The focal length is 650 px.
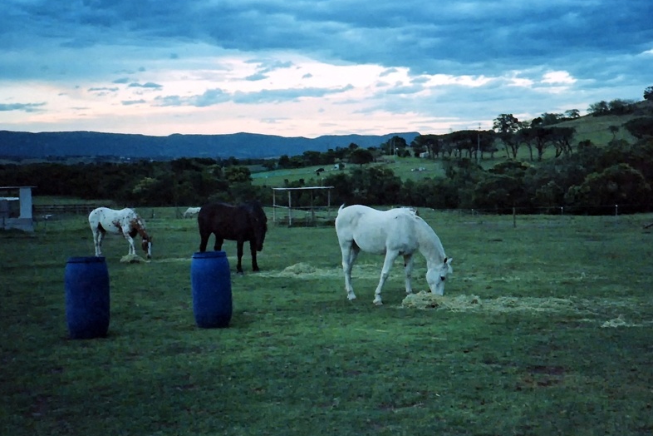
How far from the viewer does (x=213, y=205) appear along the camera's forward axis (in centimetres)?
1786

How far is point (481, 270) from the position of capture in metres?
16.1

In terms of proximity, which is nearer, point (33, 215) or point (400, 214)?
point (400, 214)

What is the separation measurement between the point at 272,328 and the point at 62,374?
315cm

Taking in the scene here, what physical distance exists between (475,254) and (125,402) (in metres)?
15.4

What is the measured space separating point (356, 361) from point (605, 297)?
6.54 m

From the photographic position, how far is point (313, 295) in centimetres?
1292

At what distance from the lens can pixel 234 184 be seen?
57912 millimetres

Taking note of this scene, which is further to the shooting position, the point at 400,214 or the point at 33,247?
the point at 33,247

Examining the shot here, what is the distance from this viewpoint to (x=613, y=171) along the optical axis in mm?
45750

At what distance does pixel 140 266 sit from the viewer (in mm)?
19071

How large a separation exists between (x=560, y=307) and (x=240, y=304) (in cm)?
573

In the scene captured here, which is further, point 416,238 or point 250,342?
point 416,238

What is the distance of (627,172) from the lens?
4590cm

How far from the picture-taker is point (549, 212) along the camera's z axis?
43630mm

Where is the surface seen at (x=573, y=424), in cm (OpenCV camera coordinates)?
(207, 173, 534)

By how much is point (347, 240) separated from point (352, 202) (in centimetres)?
4220

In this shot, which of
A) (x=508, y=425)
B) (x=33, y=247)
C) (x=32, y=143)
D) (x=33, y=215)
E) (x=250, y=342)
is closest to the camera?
(x=508, y=425)

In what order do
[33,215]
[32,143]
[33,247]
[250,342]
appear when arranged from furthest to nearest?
[32,143] → [33,215] → [33,247] → [250,342]

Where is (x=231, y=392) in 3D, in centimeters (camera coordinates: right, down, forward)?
(-95, 174, 656)

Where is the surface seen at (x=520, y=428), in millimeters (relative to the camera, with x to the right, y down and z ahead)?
(1604, 1735, 5287)

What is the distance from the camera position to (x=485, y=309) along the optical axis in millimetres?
10846

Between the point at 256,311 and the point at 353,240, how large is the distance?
239 cm
